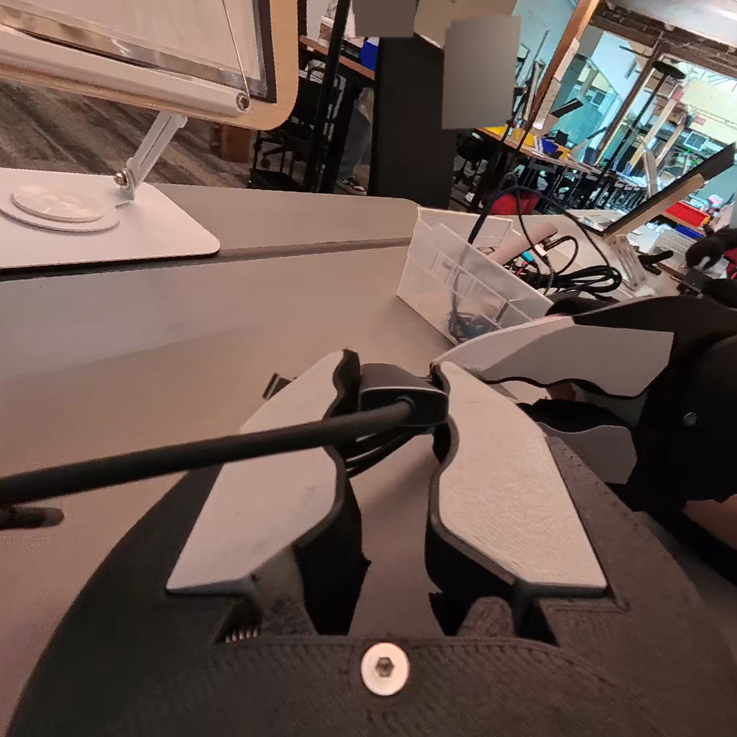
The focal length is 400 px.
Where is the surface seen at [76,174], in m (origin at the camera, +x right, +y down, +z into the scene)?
(-0.292, -0.194, 0.443)

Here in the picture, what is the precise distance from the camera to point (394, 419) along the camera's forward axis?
0.082 metres

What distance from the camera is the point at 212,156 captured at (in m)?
2.892

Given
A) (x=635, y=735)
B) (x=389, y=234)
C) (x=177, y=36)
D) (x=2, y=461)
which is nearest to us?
(x=635, y=735)

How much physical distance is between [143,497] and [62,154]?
2.638 m

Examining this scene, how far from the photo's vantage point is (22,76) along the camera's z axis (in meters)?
0.259

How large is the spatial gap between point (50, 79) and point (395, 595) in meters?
0.361

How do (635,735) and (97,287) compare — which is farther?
(97,287)

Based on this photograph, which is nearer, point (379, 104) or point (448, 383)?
point (448, 383)

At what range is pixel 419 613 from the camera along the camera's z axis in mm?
203

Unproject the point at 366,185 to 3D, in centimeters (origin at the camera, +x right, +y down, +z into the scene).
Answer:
(0.8, -152.4, 346.5)

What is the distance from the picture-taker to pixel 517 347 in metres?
0.145

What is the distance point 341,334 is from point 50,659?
1.119 ft

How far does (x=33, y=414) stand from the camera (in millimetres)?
227

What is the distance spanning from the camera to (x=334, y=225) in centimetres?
60.4

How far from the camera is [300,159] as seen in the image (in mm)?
3296

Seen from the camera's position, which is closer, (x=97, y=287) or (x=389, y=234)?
(x=97, y=287)

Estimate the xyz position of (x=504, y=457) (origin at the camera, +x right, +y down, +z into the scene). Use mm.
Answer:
(30, 20, 84)

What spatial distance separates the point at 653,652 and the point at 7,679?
0.667ft

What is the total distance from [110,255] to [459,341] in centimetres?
33.3

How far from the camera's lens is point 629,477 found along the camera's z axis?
159 millimetres

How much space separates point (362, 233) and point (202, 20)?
13.09 inches

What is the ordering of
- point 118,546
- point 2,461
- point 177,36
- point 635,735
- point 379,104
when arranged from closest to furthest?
1. point 635,735
2. point 118,546
3. point 2,461
4. point 177,36
5. point 379,104
